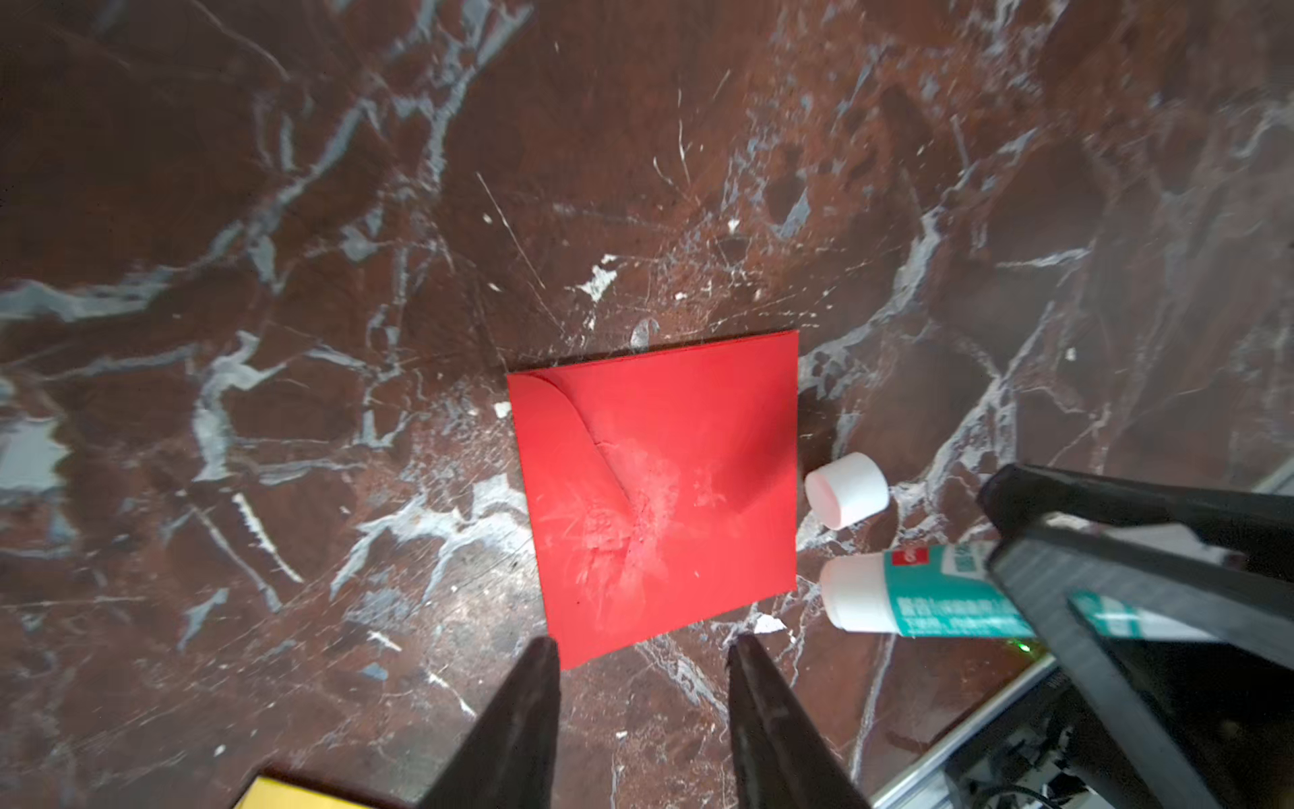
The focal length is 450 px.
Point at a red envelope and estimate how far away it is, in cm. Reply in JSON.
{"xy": [666, 491], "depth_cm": 17.3}
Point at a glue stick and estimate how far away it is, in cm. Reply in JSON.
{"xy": [903, 594], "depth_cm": 13.0}
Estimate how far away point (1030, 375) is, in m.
0.224
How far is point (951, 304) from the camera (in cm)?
19.9
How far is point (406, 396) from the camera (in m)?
0.141
